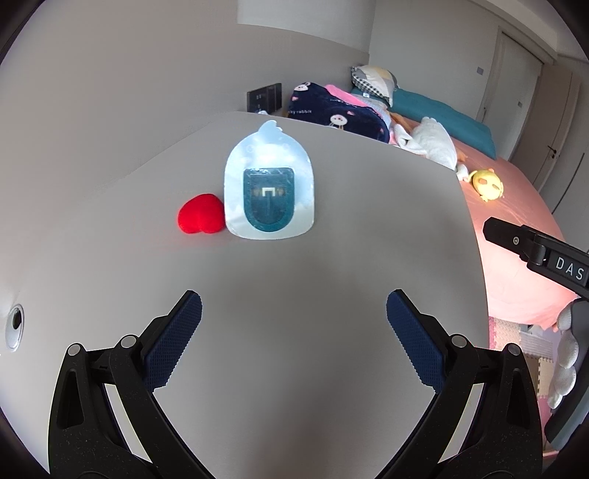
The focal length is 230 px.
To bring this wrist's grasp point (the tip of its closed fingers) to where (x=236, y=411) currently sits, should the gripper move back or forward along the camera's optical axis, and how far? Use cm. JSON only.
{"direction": "back", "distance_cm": 2.4}

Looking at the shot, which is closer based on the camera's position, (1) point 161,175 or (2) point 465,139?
(1) point 161,175

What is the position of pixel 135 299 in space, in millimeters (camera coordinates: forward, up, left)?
(149, -54, 133)

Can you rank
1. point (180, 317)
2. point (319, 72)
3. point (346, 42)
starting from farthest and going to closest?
1. point (346, 42)
2. point (319, 72)
3. point (180, 317)

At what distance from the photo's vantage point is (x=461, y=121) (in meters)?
1.34

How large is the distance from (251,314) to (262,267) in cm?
4.2

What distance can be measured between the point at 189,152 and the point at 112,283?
0.24 metres

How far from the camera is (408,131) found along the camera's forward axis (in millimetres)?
1183

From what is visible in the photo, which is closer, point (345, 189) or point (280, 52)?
point (345, 189)

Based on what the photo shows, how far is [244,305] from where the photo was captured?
160mm

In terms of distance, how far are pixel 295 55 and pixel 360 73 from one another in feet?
3.75

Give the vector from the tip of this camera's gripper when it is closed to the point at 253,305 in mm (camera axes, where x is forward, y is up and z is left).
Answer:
(30, -18, 31)

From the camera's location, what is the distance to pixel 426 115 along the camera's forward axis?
55.33 inches

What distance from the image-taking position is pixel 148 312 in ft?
0.47

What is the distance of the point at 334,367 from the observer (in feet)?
0.43

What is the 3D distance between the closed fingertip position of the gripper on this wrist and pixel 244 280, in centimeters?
5.9

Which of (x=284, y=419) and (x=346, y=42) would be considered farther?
(x=346, y=42)

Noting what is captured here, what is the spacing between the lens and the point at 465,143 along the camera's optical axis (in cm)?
137.8

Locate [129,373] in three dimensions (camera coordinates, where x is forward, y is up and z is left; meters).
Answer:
(0.046, -0.043, 0.051)

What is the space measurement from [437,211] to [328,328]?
22.0 cm

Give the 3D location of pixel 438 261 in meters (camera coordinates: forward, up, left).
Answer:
(0.202, -0.027, -0.149)

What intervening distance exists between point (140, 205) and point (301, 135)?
0.28m

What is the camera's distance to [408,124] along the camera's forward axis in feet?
4.25

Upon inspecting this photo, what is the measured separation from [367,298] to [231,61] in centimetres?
49.4

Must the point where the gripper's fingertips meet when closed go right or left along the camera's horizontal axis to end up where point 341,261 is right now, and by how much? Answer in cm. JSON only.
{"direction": "right", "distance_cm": 4.0}

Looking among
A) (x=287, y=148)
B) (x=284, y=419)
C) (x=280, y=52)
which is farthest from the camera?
(x=280, y=52)

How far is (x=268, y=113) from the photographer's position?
573mm
